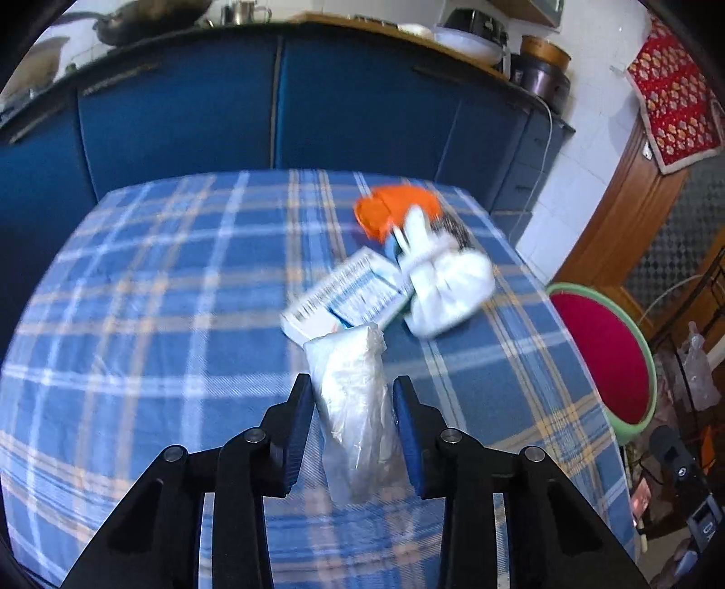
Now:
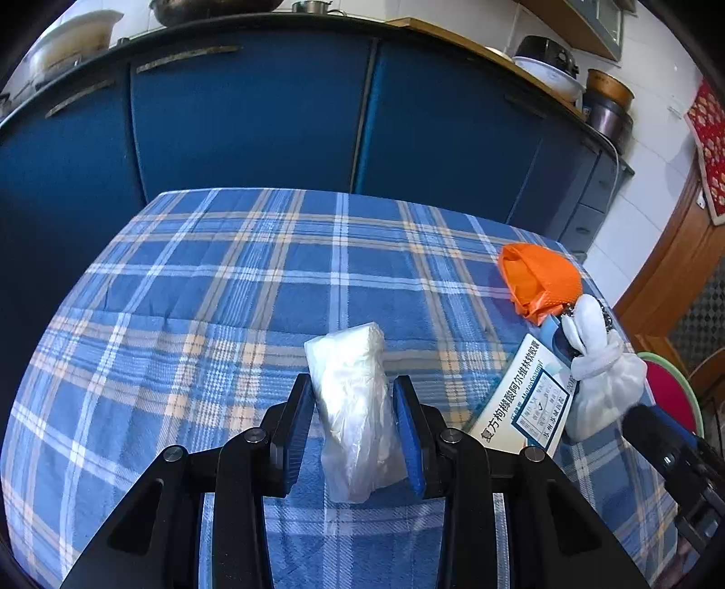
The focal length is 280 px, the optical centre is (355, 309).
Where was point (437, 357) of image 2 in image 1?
[285, 273]
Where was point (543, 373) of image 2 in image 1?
[373, 276]
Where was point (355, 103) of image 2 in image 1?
[266, 93]
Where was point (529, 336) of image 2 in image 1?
[366, 249]
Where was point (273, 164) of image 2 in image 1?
[200, 155]
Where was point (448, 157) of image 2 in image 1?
[360, 128]
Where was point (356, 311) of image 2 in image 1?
[231, 250]
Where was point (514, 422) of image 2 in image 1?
[331, 311]
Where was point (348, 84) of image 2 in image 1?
[258, 77]
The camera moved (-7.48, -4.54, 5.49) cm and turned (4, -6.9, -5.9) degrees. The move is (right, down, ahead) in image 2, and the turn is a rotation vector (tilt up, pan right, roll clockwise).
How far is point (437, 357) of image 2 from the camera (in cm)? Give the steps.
In image 1: (285, 273)
Lens distortion: small
Without the rotation = (285, 273) rotated by (-4, 6.9, 5.9) degrees = (323, 288)
Disparity in x = 323 − 437 = -114 px
Pixels from centre = 323 − 355 = -32 px
Depth = (focal length × move right − pixels from centre × move ahead) ÷ disparity = (280 × (-7.48) − (-32) × 5.49) ÷ (-114) = (-2094.4 − (-175.68)) ÷ (-114) = -1918.72 ÷ (-114) = 16.8 cm
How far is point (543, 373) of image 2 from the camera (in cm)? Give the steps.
In image 1: (373, 276)
Lens distortion: too large to triangulate
Depth by eye ≈ 13.6 cm
